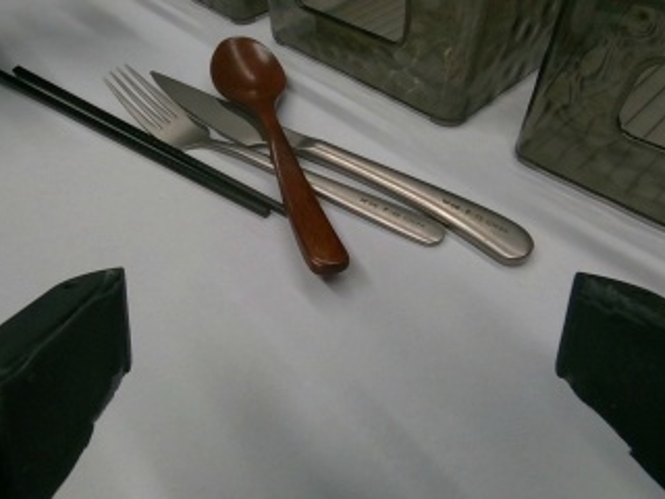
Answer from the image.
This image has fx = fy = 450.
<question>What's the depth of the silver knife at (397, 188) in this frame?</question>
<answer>about 0.199 m</answer>
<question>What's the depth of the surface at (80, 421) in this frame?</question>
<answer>about 0.062 m</answer>
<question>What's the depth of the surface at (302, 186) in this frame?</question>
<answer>about 0.191 m</answer>
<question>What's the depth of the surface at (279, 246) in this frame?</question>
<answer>about 0.185 m</answer>
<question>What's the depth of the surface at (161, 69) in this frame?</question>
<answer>about 0.284 m</answer>
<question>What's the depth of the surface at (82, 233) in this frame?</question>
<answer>about 0.196 m</answer>
